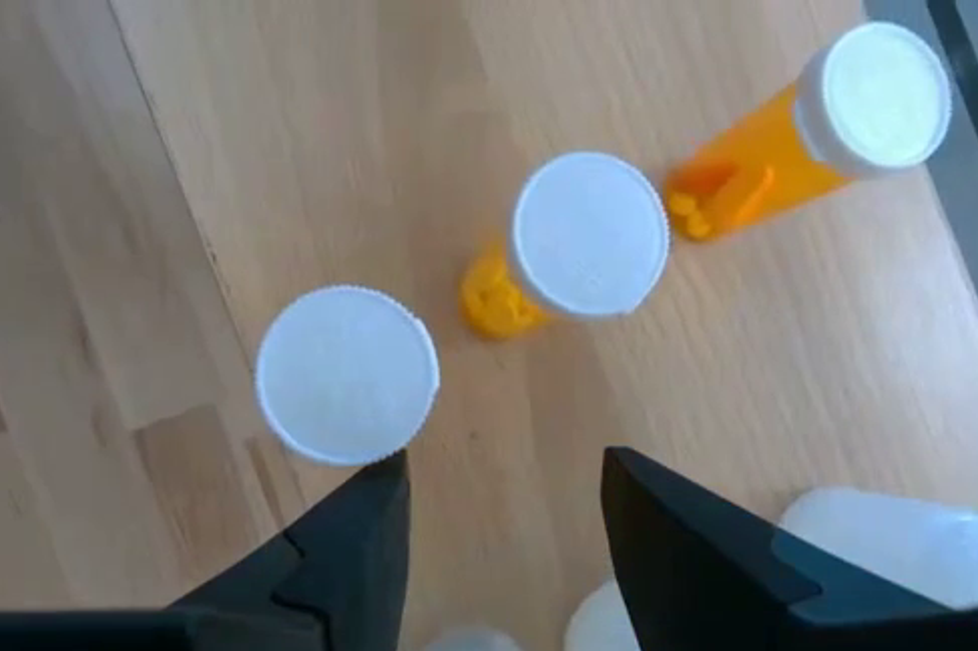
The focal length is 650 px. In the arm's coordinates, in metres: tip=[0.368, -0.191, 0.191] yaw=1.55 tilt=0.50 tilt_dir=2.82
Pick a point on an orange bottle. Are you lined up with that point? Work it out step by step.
Orange bottle: at (854, 121)
Spot straight below the gripper: (464, 461)
Offset right in the picture ~ 0.059 m
Offset up in the picture ~ 0.060 m
Picture right, in the arm's axes = (cos(yaw), sin(yaw)) = (cos(1.55), sin(1.55)) = (0.021, 1.000)
Picture up, in the arm's axes = (-sin(yaw), cos(yaw)) = (-1.000, 0.021)
Move = offset right * picture right + offset up * picture up = 0.059 * (0.021, 1.000) + 0.060 * (-1.000, 0.021) = (-0.059, 0.060) m
Goal = tip + move = (0.368, -0.191) + (-0.059, 0.060) = (0.309, -0.131) m
Length of the move = sqrt((-0.059)**2 + 0.060**2) = 0.084 m
Lined up (within 0.02 m)? 0.084 >= 0.02, so no
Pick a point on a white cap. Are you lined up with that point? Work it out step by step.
White cap: at (346, 368)
Spot straight below the gripper: (464, 461)
Offset right in the picture ~ -0.028 m
Offset up in the picture ~ 0.015 m
Picture right, in the arm's axes = (cos(yaw), sin(yaw)) = (cos(1.55), sin(1.55)) = (0.021, 1.000)
Picture up, in the arm's axes = (-sin(yaw), cos(yaw)) = (-1.000, 0.021)
Move = offset right * picture right + offset up * picture up = -0.028 * (0.021, 1.000) + 0.015 * (-1.000, 0.021) = (-0.016, -0.028) m
Goal = tip + move = (0.368, -0.191) + (-0.016, -0.028) = (0.352, -0.219) m
Length of the move = sqrt((-0.016)**2 + (-0.028)**2) = 0.032 m
Lined up (within 0.02 m)? 0.032 >= 0.02, so no
